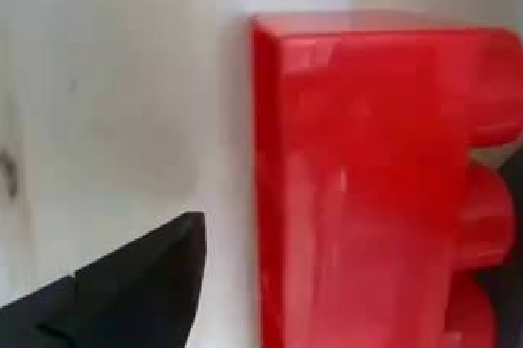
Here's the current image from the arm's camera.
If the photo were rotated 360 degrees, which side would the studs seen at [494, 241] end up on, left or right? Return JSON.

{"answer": "right"}

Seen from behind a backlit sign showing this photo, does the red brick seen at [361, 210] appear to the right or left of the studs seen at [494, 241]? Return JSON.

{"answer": "right"}

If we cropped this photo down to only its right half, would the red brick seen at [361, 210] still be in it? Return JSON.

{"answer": "yes"}

